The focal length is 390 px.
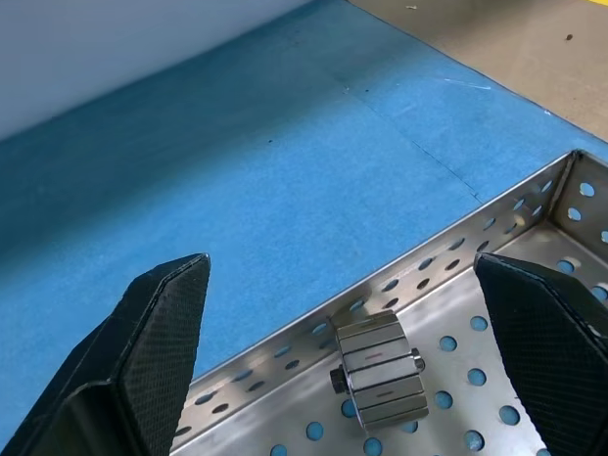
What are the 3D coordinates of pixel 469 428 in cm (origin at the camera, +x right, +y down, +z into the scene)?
(6.0, 7.2, 13.9)

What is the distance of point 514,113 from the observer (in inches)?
8.76

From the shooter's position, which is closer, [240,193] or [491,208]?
[491,208]

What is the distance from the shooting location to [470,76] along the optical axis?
0.24m

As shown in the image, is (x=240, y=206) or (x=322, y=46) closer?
(x=240, y=206)

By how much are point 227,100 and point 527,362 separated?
257mm

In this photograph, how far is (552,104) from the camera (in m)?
0.21

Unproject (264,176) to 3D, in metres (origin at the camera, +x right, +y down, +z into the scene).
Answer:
(-0.023, -0.031, 0.232)

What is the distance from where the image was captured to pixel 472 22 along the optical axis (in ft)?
0.86

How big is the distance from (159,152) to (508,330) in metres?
0.24

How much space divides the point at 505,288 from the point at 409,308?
0.08 m

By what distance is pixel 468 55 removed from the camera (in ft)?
0.79

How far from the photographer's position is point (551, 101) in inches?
8.38

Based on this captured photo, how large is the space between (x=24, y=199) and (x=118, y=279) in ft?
0.37

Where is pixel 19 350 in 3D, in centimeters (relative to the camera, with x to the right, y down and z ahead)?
(-14.0, 6.1, 18.6)

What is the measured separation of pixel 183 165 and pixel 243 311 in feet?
0.38

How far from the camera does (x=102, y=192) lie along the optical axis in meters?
0.25

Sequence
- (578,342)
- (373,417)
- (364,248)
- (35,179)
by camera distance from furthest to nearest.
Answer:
1. (35,179)
2. (364,248)
3. (373,417)
4. (578,342)

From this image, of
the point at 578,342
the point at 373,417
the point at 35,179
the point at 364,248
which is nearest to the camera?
the point at 578,342

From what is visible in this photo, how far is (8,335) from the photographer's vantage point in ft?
0.63

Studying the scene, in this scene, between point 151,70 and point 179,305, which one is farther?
point 151,70

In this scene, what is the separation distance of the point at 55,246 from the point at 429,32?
11.00 inches

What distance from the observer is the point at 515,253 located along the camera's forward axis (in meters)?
0.17
